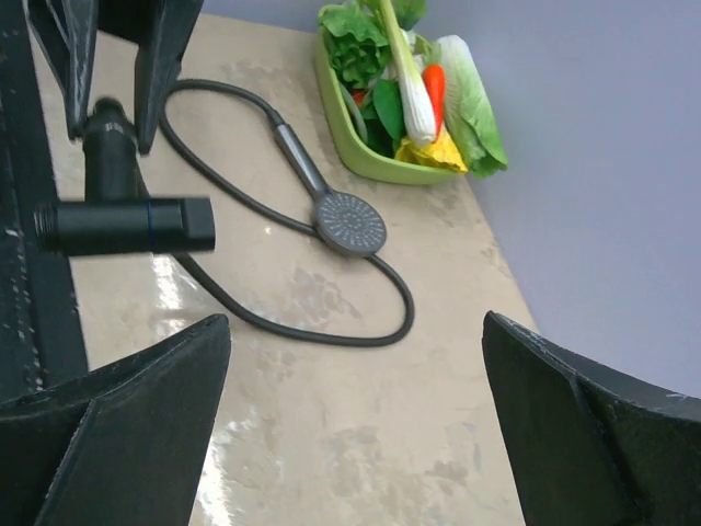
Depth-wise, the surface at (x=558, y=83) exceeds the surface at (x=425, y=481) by 16 cm.
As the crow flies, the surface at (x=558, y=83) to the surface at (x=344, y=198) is 42 cm.
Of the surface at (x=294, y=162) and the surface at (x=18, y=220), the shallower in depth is the surface at (x=18, y=220).
